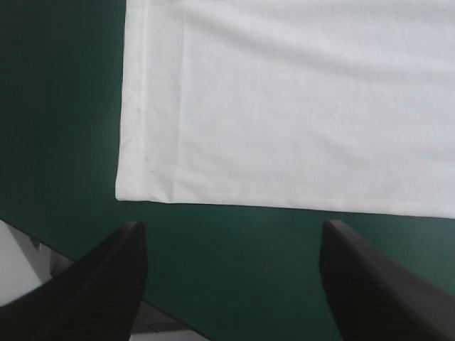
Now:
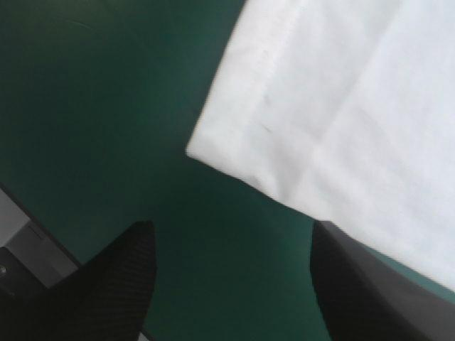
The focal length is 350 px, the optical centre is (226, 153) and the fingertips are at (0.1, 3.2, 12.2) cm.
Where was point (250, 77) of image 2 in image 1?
[134, 152]
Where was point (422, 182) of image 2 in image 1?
[228, 159]
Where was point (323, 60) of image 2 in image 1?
[161, 128]
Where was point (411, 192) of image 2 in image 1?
[226, 167]
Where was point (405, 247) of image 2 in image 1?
[235, 196]
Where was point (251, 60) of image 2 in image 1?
[131, 145]
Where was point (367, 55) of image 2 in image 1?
[176, 116]
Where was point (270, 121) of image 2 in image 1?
[152, 167]
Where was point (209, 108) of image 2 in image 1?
[119, 174]
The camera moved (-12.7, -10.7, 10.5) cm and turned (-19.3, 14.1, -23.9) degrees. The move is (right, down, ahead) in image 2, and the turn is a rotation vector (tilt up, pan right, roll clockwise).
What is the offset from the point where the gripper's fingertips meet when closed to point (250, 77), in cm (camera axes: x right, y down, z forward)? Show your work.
Match in image 1: (134, 152)
Lens distortion: small
Without the rotation = (134, 152) rotated by (19.3, -14.1, 23.9) degrees = (60, -41)
Disparity in x = 60 − 250 = -190 px
Pixels from centre = 60 − 226 = -166 px
Depth = (focal length × move right − pixels from centre × move ahead) / disparity = (350 × (-12.7) − (-166) × 10.5) / (-190) = (-4445 − (-1743)) / (-190) = -2702 / (-190) = 14.2 cm
Right of the camera = (x − centre x) × depth / focal length = (250 − 226) × 14.2 / 350 = 1.0 cm
Down from the camera = (y − centre y) × depth / focal length = (77 − 153) × 14.2 / 350 = -3.1 cm
Offset = (right, down, depth) − fingertips = (1.0, -3.1, 14.2) − (0.1, 3.2, 12.2) = (0.9, -6.3, 2.0) cm
Would closing now pinch that exact spot? no
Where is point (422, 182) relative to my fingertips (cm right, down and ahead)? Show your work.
Match in image 1: (228, 159)
Lens distortion: small
Without the rotation = (228, 159) rotated by (19.3, -14.1, 23.9) degrees = (163, 20)
Disparity in x = 163 − 422 = -259 px
Pixels from centre = 163 − 226 = -63 px
Depth = (focal length × move right − pixels from centre × move ahead) / disparity = (350 × (-12.7) − (-63) × 10.5) / (-259) = (-4445 − (-661.5)) / (-259) = -3783.5 / (-259) = 14.6 cm
Right of the camera = (x − centre x) × depth / focal length = (422 − 226) × 14.6 / 350 = 8.2 cm
Down from the camera = (y − centre y) × depth / focal length = (182 − 153) × 14.6 / 350 = 1.2 cm
Offset = (right, down, depth) − fingertips = (8.2, 1.2, 14.6) − (0.1, 3.2, 12.2) = (8.1, -2.0, 2.4) cm
Would closing now pinch that exact spot? no
